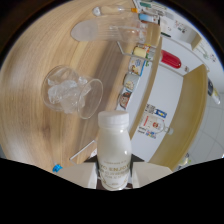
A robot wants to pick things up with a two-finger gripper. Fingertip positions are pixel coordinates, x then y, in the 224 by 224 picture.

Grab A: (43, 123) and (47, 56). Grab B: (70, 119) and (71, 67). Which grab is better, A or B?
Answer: B

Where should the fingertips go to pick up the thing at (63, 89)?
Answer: [[66, 119], [84, 68]]

